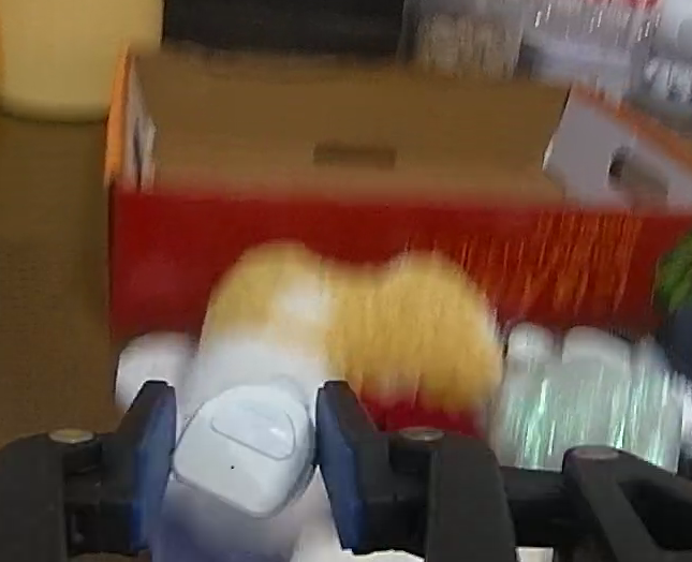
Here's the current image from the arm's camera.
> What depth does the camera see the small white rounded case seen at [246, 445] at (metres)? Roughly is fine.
~0.13 metres
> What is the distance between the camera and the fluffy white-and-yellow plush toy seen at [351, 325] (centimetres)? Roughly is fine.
~26 centimetres
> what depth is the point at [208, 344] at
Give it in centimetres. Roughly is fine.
~25 centimetres
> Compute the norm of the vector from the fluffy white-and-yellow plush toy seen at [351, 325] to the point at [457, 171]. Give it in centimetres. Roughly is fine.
~33 centimetres
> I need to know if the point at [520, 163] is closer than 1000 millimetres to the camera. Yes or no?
yes
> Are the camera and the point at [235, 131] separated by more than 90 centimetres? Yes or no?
no
